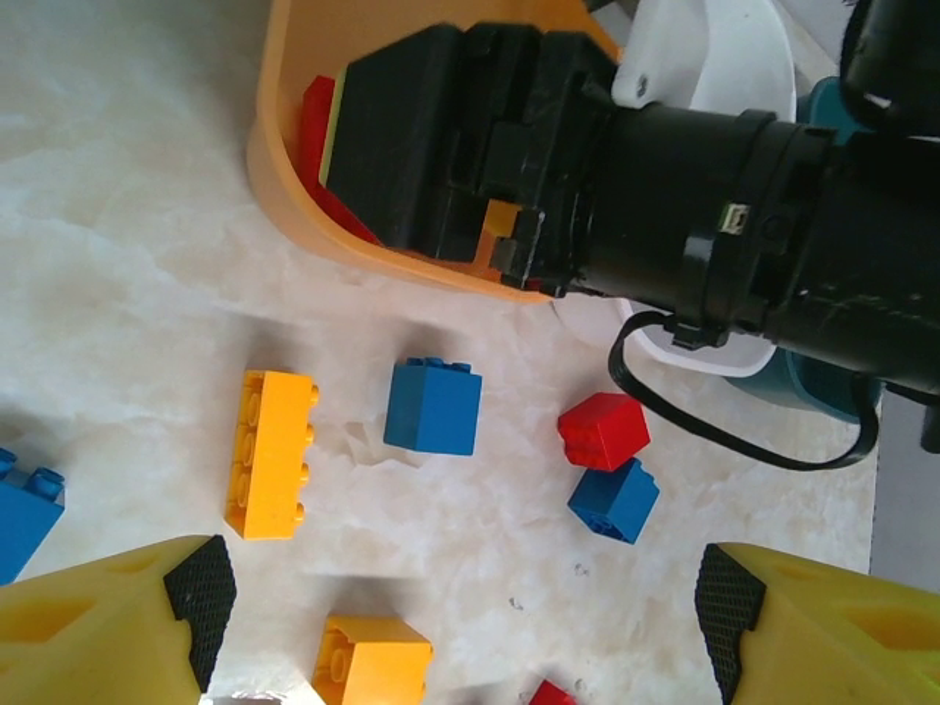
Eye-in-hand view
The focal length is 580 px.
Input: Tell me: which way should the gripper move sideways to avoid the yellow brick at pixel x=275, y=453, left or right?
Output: Right.
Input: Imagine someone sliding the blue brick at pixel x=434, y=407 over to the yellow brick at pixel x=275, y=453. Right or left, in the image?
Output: Left.
